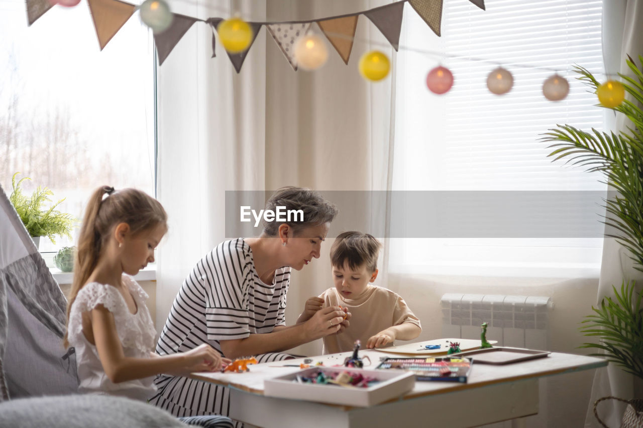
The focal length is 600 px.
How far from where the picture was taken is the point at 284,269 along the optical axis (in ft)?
7.31

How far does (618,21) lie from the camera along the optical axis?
8.79 ft

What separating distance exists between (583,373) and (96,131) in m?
2.61

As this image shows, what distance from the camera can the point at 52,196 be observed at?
9.48 feet

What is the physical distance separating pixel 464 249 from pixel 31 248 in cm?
195

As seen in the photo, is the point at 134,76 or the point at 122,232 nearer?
the point at 122,232

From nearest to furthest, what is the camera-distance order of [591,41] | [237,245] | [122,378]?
[122,378] → [237,245] → [591,41]

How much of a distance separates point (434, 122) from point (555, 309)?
107 centimetres

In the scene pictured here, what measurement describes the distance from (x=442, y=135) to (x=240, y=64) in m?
1.10

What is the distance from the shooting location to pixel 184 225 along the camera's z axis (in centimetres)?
294

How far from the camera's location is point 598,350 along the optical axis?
2697mm

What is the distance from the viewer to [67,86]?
292 centimetres

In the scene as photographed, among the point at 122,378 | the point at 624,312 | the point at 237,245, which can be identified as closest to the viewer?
the point at 122,378

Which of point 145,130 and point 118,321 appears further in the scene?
point 145,130

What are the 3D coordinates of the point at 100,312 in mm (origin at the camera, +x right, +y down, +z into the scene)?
(-545, 244, 1482)

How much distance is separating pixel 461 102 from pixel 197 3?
140 centimetres

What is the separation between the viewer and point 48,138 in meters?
2.87

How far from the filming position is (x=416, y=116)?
10.1 ft

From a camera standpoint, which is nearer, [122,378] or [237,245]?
[122,378]

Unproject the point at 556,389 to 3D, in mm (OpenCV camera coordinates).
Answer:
(1087, 813, 2785)

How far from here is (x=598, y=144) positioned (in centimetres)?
243

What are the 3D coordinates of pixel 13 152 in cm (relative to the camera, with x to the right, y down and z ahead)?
(-142, -28, 278)

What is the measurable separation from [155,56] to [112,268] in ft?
5.88
